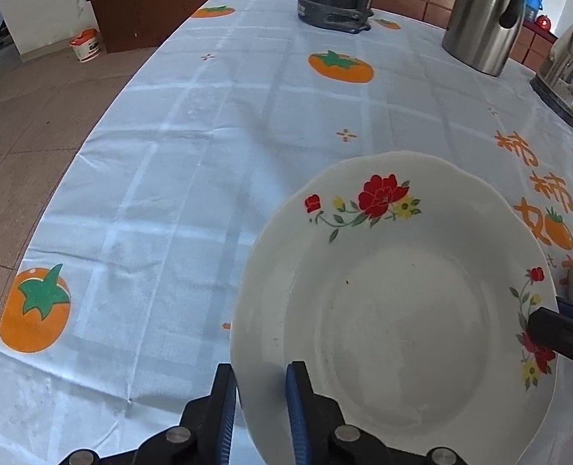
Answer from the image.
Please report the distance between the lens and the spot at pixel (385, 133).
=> Approx. 32.2 cm
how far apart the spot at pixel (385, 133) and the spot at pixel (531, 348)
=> Approx. 25.2 cm
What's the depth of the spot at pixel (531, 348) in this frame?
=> Approx. 13.3 cm
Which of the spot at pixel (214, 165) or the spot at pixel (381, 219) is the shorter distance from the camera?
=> The spot at pixel (381, 219)
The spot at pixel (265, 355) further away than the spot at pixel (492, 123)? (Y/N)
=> N
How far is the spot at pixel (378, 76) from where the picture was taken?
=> Approx. 39.2 cm
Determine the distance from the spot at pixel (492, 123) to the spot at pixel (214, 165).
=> Approx. 38.0 cm
